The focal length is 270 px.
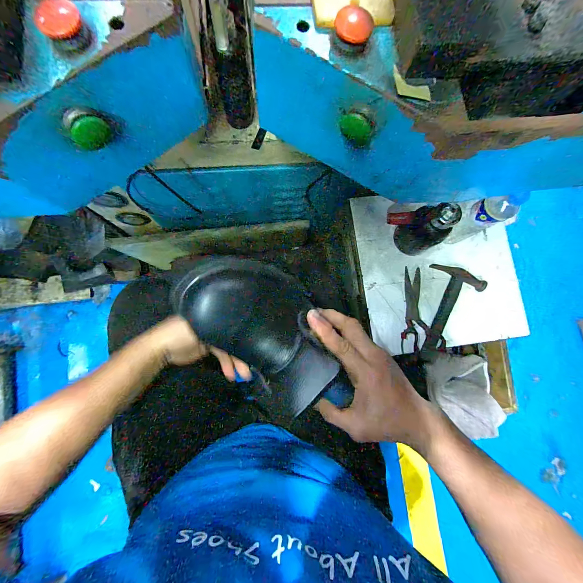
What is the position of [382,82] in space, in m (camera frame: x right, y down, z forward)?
(0.081, -0.185, 0.239)

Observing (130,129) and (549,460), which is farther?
(549,460)

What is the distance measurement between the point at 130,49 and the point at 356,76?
0.203m

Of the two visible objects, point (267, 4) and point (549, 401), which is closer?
point (267, 4)

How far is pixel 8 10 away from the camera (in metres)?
0.207

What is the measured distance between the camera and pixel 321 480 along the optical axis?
32.7cm

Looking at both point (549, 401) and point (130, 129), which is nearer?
point (130, 129)

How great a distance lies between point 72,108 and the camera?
0.777 feet

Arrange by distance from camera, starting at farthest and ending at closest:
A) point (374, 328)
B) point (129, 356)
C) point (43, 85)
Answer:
point (374, 328) → point (129, 356) → point (43, 85)

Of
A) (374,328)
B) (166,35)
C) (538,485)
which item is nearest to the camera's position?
(166,35)

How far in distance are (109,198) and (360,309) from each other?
2.267 feet

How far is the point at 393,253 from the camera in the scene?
26.16 inches

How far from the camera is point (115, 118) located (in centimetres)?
27.4

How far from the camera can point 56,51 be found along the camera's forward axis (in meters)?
0.221

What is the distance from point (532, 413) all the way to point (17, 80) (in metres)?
1.683

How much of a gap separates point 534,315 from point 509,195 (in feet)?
3.411

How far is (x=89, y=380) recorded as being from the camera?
0.324 m

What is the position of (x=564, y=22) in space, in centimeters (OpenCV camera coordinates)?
(23.5, -23.2, 23.3)

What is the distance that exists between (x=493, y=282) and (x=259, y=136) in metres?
0.654

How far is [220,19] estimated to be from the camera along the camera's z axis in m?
0.328

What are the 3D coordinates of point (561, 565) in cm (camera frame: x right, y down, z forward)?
(26.2, 26.6, 26.2)

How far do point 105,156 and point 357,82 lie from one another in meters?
0.271

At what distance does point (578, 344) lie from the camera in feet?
3.656
